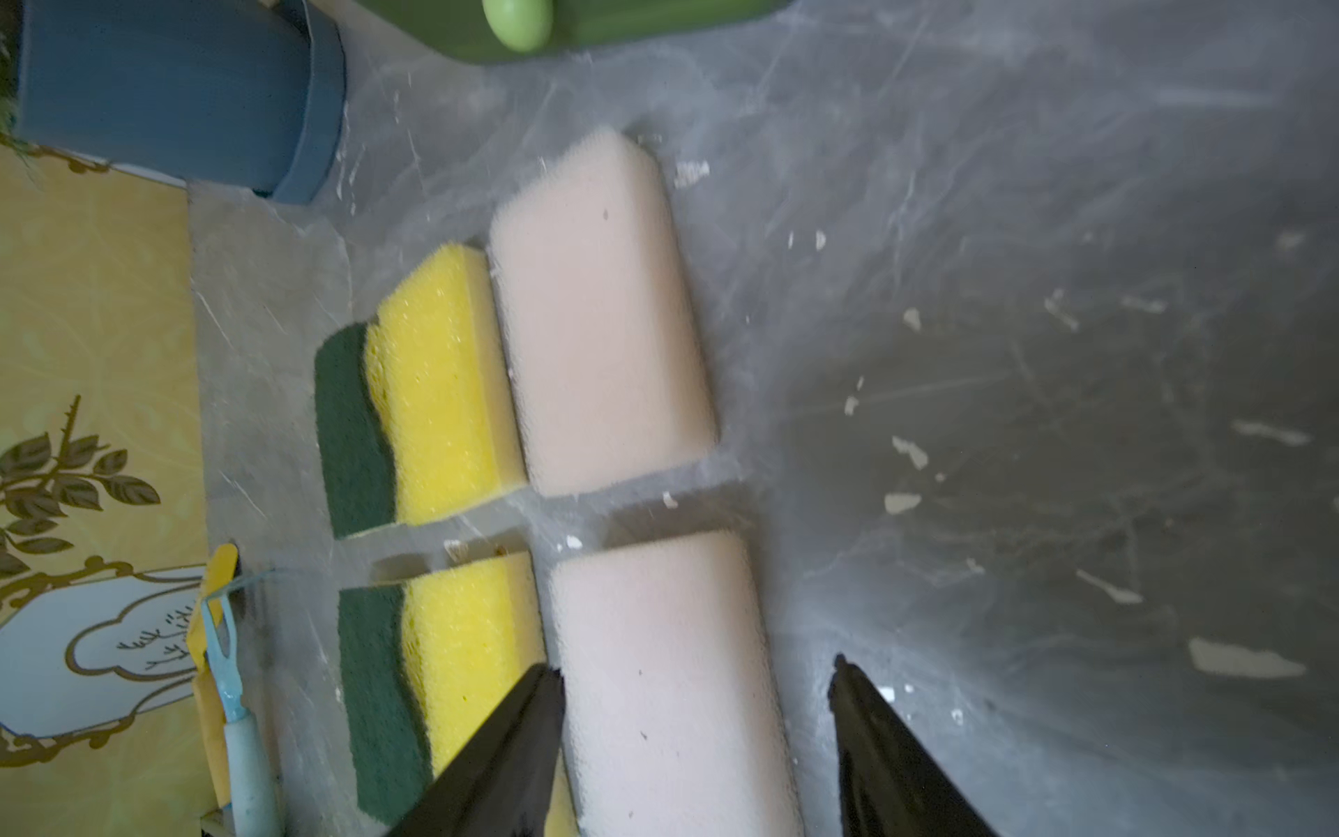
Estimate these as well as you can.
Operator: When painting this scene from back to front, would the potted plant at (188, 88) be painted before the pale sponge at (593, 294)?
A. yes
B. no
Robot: A
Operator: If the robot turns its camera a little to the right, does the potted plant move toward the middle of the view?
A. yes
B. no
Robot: B
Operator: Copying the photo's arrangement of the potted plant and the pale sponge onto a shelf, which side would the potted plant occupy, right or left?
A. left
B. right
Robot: A
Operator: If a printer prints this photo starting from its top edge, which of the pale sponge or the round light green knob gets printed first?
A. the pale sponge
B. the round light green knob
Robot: B
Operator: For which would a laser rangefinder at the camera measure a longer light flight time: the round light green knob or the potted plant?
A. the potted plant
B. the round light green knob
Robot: A
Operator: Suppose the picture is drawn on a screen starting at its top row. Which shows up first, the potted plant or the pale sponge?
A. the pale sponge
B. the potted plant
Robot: B
